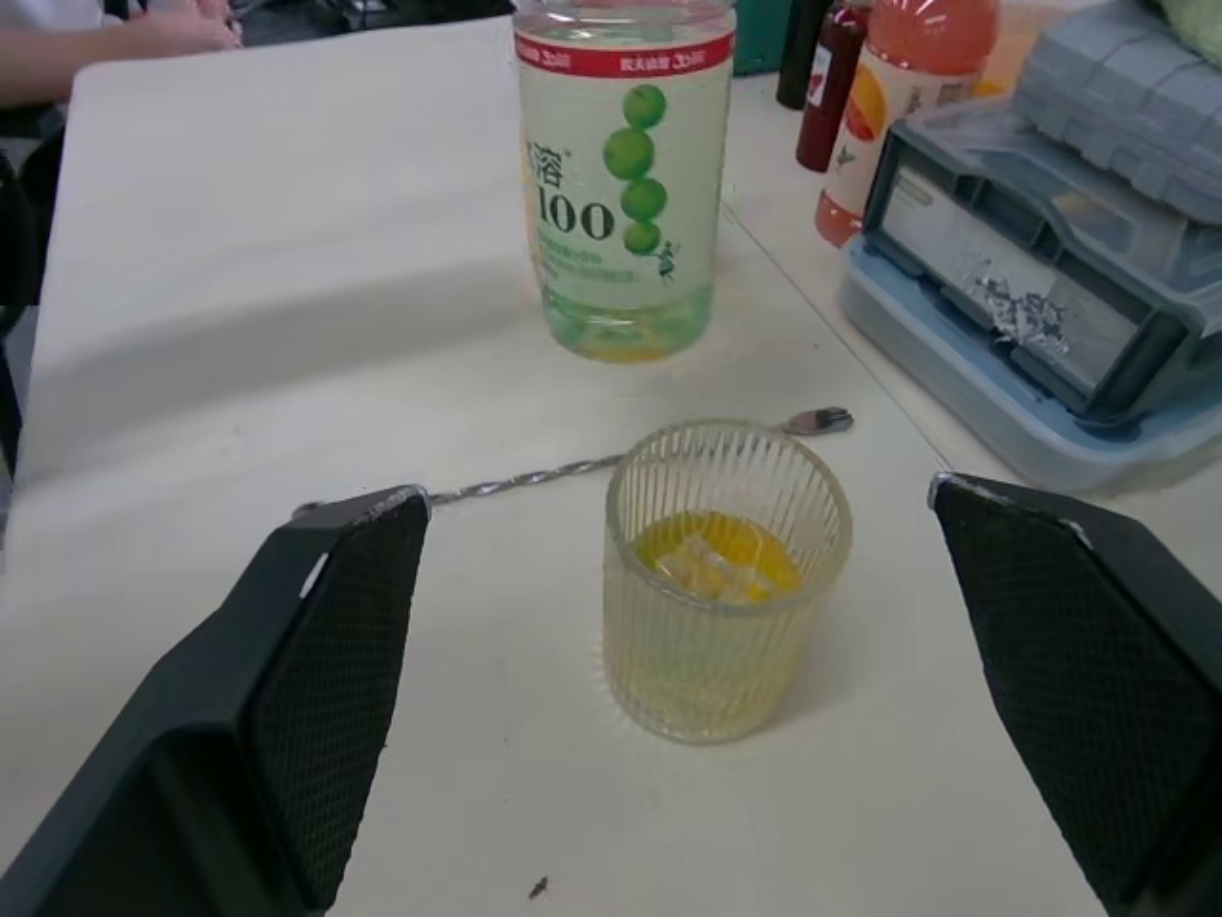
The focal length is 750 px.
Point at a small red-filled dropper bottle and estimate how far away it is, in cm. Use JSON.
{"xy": [842, 37], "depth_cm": 44.6}
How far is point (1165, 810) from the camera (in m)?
0.062
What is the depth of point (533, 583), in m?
0.296
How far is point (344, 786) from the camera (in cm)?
7.2
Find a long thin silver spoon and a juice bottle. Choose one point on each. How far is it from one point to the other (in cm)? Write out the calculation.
Long thin silver spoon: pixel (821, 421), depth ≈ 35.9 cm
Juice bottle: pixel (625, 77), depth ≈ 28.2 cm
Gap across the image ≈ 15.9 cm
Depth gap = 35.9 − 28.2 = 7.7 cm
Straight-line distance = √(gap across the image² + depth gap²) = √(15.9² + 7.7²) = 17.7 cm
